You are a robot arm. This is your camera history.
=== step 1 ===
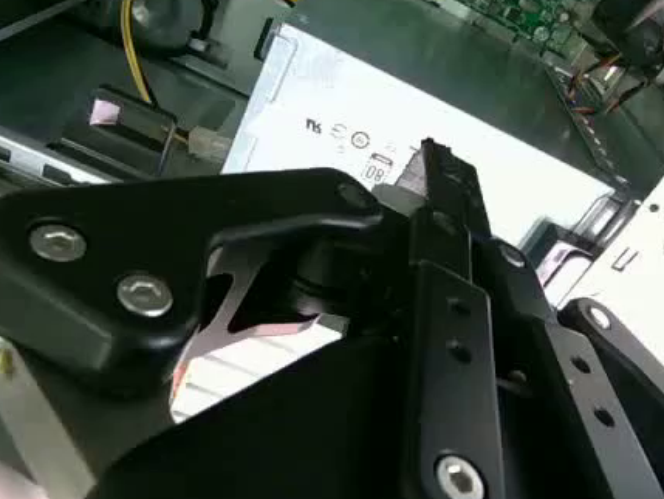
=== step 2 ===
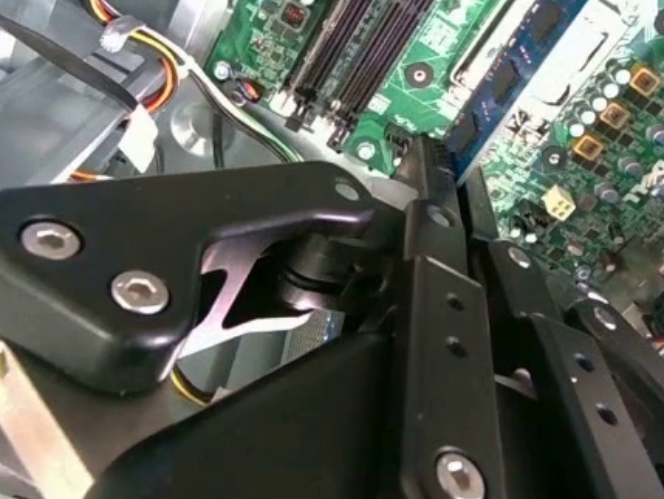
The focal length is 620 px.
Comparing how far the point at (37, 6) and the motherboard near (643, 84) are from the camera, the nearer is the point at (37, 6).
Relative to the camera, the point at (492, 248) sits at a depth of 124 millimeters.
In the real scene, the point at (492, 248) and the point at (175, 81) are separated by 172 millimeters, point to point.
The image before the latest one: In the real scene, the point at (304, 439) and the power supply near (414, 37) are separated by 220 millimeters, point to point.
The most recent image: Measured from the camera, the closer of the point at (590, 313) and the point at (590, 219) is the point at (590, 313).
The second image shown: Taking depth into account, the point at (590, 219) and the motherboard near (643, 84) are 72 millimeters apart.
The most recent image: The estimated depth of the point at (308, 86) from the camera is 260 millimeters.
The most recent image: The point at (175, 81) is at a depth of 251 millimeters.
